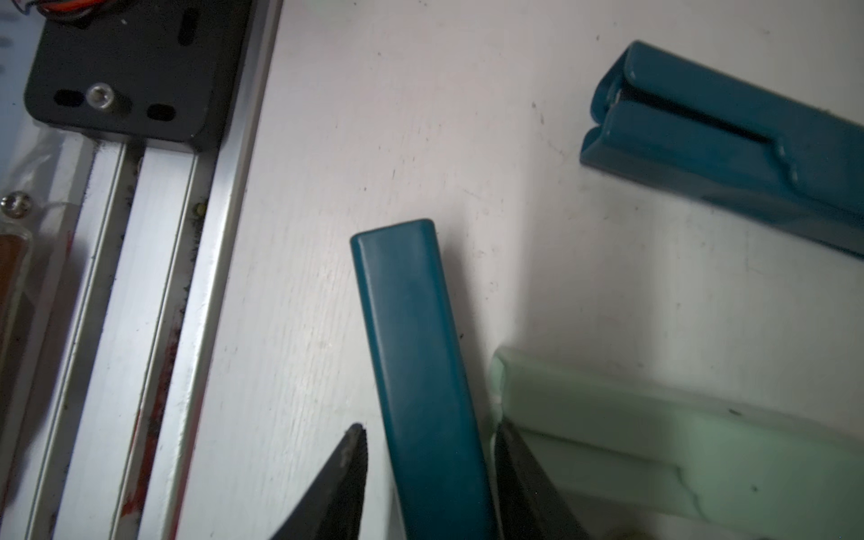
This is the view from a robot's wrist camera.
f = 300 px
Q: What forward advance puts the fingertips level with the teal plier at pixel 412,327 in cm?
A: about 0.8cm
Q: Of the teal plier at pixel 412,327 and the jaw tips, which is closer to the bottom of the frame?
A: the jaw tips
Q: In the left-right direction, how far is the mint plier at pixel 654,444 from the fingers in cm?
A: right: 6.7cm
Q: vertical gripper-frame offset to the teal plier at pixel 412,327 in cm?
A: up: 3.4cm
